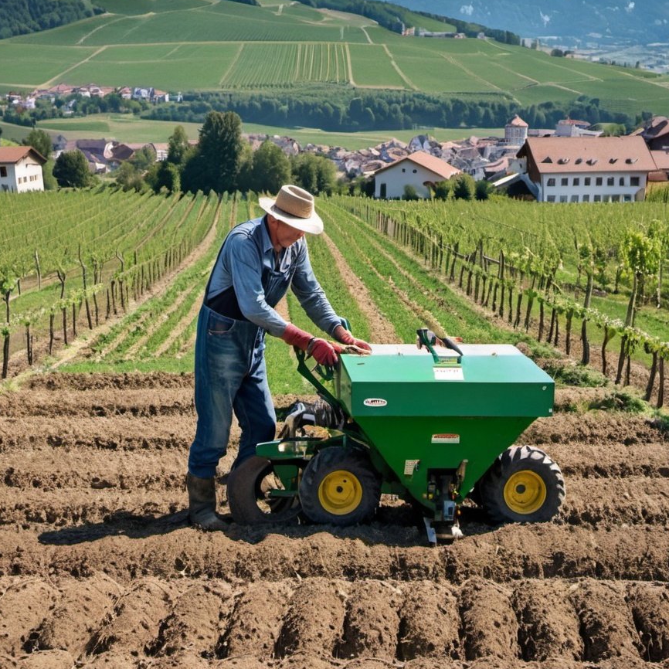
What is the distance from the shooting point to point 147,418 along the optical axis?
10.9 meters

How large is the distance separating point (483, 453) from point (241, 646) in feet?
8.05

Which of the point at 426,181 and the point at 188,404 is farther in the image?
the point at 426,181

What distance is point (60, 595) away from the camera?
19.2 feet

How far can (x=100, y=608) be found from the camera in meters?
5.69

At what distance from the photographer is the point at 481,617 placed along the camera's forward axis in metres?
5.56

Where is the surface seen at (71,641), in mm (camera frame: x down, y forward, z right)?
(1782, 5332, -1527)

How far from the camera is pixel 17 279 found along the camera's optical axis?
23760 millimetres

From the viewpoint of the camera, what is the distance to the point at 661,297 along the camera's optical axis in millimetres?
24819

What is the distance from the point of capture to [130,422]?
10534 mm

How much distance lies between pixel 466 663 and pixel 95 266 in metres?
20.8

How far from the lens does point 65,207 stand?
5105 centimetres

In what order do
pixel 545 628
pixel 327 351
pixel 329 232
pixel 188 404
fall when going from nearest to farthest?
pixel 545 628
pixel 327 351
pixel 188 404
pixel 329 232

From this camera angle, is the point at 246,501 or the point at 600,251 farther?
the point at 600,251

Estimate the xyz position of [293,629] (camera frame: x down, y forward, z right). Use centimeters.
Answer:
(175, 546, -25)

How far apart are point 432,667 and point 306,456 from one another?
243 centimetres

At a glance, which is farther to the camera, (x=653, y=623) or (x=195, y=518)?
(x=195, y=518)

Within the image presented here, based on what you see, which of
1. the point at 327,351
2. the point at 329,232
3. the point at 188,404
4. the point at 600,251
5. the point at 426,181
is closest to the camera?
the point at 327,351

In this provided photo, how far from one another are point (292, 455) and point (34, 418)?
16.0ft

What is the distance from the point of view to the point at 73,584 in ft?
19.5

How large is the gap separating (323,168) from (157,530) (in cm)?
6981

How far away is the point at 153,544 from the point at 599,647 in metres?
3.12

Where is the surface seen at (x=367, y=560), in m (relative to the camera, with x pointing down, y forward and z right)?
(1.56, 6.34, 0.23)
